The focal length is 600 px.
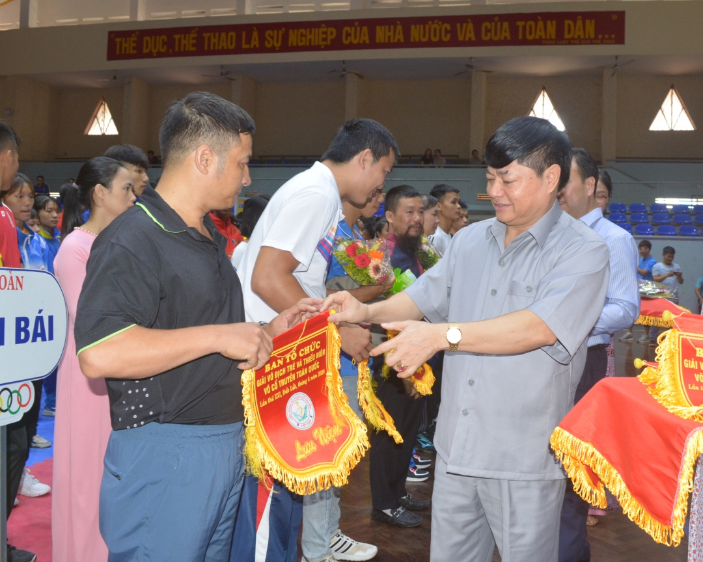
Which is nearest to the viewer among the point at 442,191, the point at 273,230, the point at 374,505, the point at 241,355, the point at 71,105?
the point at 241,355

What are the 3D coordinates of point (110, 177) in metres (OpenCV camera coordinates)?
(-0.99, -0.43, 2.47)

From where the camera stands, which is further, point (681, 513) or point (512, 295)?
point (512, 295)

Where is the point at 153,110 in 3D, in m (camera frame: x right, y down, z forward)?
(-5.67, -4.89, 17.20)

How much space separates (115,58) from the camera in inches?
607

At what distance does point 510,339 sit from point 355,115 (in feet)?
49.3

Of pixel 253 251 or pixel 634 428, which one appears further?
pixel 253 251

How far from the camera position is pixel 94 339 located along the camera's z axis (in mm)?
1148

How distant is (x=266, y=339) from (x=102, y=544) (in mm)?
1374

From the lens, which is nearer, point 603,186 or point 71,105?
point 603,186

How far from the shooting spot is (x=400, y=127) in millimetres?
16594

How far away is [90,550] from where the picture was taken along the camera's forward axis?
7.02ft

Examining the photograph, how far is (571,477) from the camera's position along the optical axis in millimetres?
1529

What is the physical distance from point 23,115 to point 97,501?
688 inches

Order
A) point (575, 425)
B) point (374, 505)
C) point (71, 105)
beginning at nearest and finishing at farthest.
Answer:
point (575, 425) < point (374, 505) < point (71, 105)

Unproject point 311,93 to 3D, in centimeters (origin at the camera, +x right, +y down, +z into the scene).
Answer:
(-112, -524, 1683)

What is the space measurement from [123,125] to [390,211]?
590 inches

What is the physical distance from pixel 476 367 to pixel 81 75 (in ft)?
57.5

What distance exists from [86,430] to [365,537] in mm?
1442

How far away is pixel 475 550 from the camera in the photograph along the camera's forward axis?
1714 millimetres

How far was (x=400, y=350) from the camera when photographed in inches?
60.9

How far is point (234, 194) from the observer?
1.47 m

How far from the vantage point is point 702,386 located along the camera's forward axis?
57.1 inches
